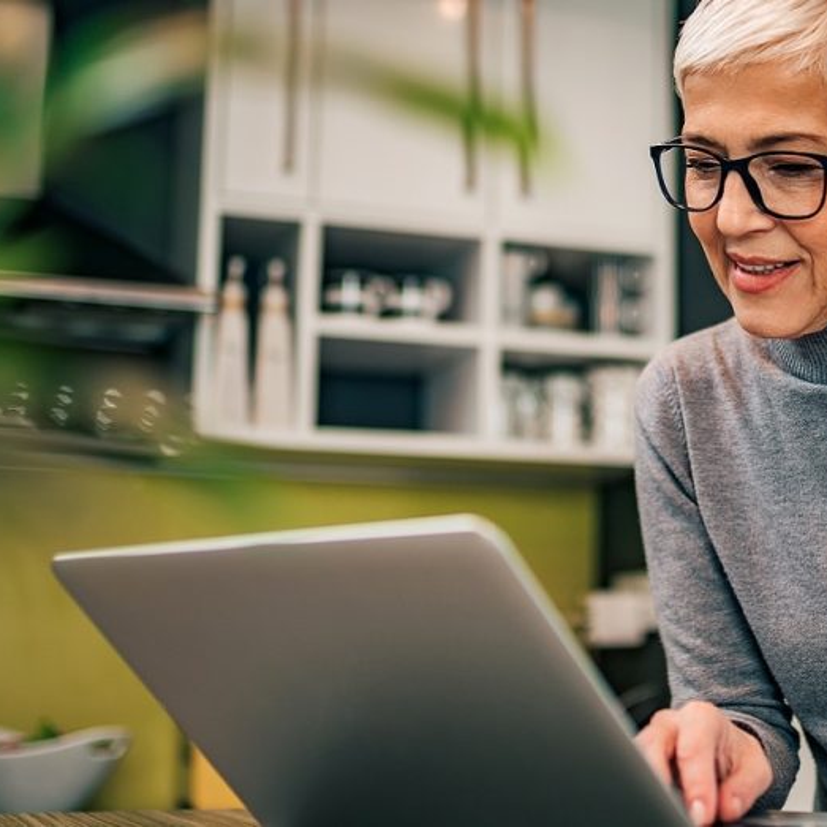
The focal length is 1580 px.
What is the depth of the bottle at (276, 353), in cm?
307.0
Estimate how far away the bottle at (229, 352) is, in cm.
303.3
